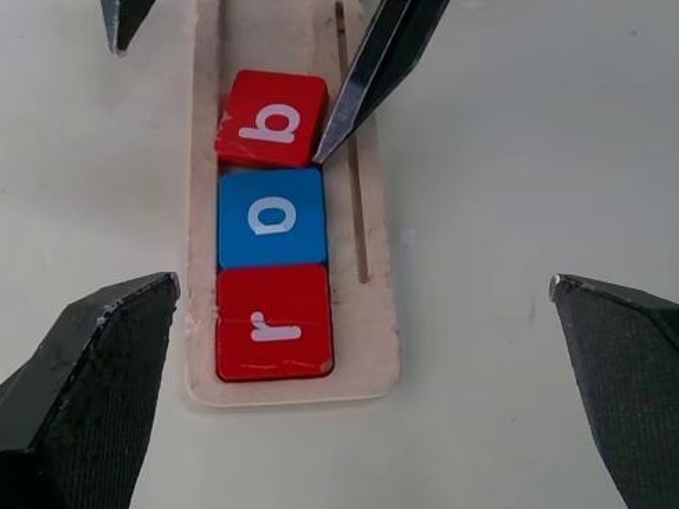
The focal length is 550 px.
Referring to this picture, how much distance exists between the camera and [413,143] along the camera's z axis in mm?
180

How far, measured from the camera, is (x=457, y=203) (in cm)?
17.3

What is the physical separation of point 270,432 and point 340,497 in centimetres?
2.5

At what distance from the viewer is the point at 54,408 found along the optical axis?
0.196 ft

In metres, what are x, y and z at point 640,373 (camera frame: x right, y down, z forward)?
(0.042, 0.017, 0.077)

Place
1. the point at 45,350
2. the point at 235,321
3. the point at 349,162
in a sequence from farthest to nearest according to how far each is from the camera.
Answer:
the point at 349,162, the point at 235,321, the point at 45,350

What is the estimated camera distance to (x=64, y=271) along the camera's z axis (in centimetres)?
16.4

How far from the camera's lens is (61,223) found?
16.9 cm

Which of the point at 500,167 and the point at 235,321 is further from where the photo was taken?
the point at 500,167

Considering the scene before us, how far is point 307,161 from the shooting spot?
0.167 m

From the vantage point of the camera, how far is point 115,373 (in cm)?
7.3

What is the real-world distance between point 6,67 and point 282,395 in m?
0.153

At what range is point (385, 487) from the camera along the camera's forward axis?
0.474ft

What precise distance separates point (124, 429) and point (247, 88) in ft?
0.411

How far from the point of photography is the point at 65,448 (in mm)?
61

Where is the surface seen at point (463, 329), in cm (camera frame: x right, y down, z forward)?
(3.5, 2.2, 15.9)

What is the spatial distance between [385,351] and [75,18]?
0.538 ft

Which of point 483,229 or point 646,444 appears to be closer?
point 646,444

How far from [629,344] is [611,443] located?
0.017m

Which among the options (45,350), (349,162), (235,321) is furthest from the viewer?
(349,162)

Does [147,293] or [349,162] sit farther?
[349,162]

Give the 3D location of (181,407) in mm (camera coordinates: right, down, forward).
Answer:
(-44, 43, 151)
